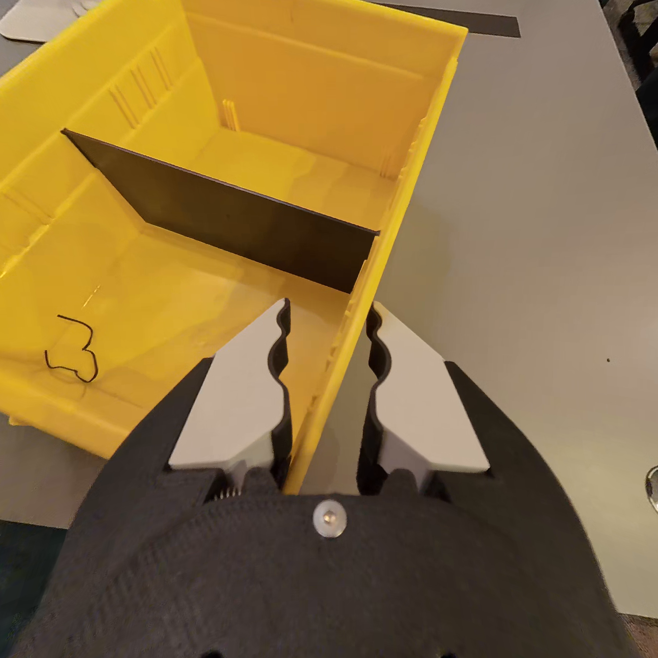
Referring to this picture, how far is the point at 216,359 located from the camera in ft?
0.30

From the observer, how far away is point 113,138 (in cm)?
19.2

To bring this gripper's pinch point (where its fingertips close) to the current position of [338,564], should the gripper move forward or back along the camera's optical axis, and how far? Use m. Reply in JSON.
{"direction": "back", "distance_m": 0.108}

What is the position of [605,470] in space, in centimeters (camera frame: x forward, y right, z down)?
(17.8, 17.8, 9.1)

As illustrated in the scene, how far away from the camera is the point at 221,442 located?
6.7 centimetres

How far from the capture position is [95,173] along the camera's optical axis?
18.7 cm

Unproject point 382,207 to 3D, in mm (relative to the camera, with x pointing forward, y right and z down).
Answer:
(245, 48, -108)

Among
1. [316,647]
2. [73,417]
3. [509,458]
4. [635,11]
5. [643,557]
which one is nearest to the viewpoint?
[316,647]

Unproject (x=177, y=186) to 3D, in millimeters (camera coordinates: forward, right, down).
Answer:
(172, -94, -89)

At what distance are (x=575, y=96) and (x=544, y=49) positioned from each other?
0.293ft

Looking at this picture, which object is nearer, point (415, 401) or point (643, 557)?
point (415, 401)

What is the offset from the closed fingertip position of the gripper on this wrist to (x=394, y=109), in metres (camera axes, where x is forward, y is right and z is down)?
(0.059, 0.050, -0.154)

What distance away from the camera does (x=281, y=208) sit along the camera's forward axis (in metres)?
0.16

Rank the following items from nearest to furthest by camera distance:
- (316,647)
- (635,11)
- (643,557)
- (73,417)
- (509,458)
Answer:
(316,647) → (509,458) → (73,417) → (643,557) → (635,11)

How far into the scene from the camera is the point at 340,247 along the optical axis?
168 mm

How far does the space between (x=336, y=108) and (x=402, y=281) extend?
152 millimetres

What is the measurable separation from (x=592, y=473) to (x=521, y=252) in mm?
169

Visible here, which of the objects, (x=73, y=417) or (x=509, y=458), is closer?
(x=509, y=458)

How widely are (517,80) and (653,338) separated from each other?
314 mm

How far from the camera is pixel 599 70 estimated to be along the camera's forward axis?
327mm

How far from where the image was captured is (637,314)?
217 mm

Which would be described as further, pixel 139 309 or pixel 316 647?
pixel 139 309

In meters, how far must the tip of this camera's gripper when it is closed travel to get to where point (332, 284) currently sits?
0.06

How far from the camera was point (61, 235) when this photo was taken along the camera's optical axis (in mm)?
179

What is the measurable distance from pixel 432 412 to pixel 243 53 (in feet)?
0.96

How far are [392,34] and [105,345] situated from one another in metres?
0.28

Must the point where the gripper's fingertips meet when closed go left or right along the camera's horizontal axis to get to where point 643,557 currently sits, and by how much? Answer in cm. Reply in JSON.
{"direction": "right", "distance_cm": 18.5}
